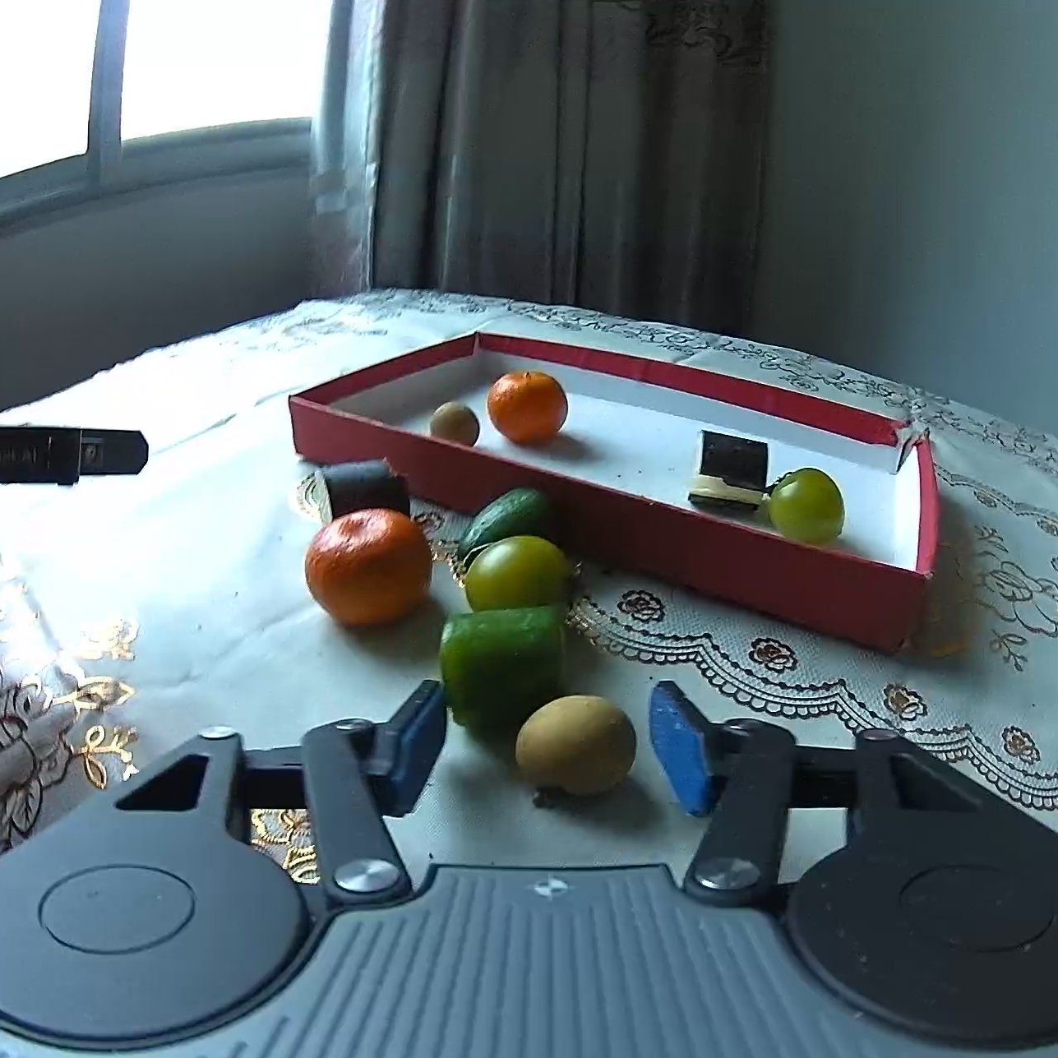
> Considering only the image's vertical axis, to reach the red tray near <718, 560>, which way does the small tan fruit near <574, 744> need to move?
up
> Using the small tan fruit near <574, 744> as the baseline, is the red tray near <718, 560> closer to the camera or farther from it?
farther
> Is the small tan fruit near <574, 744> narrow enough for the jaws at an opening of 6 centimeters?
yes
